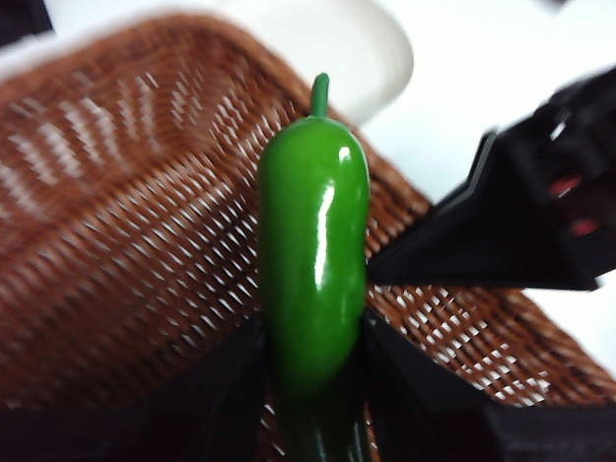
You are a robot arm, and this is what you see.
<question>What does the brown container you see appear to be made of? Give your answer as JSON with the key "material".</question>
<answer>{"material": "wicker"}</answer>
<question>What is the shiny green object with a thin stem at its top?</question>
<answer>It looks like a green chili pepper, possibly a toy one.</answer>
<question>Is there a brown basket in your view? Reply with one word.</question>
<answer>Yes</answer>
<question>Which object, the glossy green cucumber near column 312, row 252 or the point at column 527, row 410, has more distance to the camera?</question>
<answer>glossy green cucumber near column 312, row 252</answer>
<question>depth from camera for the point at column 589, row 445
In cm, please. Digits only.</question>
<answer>5.2</answer>
